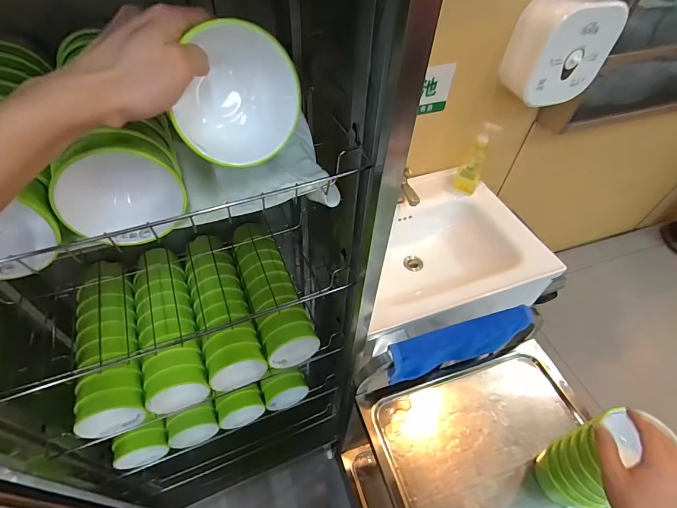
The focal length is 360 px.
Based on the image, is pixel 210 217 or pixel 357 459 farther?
pixel 357 459

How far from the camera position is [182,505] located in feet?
3.406

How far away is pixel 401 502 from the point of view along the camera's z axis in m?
0.638

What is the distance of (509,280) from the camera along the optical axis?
40.63 inches

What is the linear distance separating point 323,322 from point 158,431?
49.3cm

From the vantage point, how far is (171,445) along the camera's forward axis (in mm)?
792

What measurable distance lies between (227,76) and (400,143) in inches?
6.79

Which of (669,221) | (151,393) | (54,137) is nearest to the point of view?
(54,137)

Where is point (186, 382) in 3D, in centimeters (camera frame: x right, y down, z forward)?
(-28.1, 23.6, 65.6)

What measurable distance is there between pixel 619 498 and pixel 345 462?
2.872 feet

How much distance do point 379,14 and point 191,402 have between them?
26.44 inches

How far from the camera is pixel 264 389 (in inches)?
34.32

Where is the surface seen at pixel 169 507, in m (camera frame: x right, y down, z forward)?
(-0.488, 0.731, 1.018)

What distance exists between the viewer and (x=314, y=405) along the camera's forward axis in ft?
3.867

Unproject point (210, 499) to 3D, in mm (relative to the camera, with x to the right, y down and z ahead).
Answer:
(-423, 808, 1170)

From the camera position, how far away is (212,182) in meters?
0.443

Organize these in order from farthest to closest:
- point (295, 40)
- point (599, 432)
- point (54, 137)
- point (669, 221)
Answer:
point (669, 221), point (295, 40), point (599, 432), point (54, 137)

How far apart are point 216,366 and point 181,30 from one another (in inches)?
23.08

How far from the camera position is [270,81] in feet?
1.133

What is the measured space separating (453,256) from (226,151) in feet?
2.865

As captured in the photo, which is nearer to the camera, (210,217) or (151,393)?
(210,217)

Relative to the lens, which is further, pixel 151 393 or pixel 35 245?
pixel 151 393

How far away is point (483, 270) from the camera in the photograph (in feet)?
3.507
